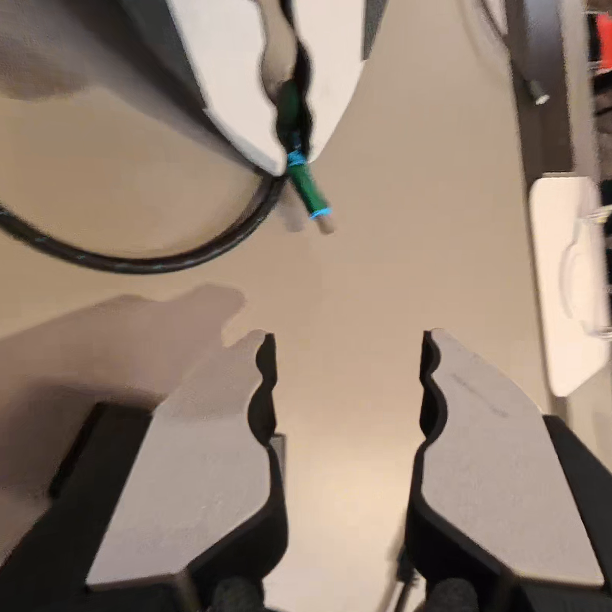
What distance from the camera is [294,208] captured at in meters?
0.247

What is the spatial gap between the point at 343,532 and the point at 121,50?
267 mm

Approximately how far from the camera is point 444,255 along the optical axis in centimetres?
32.2

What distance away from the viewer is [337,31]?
17.0 centimetres

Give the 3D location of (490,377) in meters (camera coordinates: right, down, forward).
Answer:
(0.046, 0.018, 0.098)

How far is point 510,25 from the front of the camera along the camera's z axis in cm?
39.7

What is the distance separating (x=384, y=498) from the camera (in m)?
0.266

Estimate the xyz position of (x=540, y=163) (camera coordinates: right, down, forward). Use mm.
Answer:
(238, -139, 421)

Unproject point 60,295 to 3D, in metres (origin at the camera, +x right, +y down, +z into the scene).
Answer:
(-0.093, -0.002, 0.180)

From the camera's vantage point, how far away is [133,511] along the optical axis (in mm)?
71

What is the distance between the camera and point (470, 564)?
58 mm

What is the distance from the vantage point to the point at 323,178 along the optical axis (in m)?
0.262

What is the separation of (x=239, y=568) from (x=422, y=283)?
0.264 meters

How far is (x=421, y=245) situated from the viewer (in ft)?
1.010
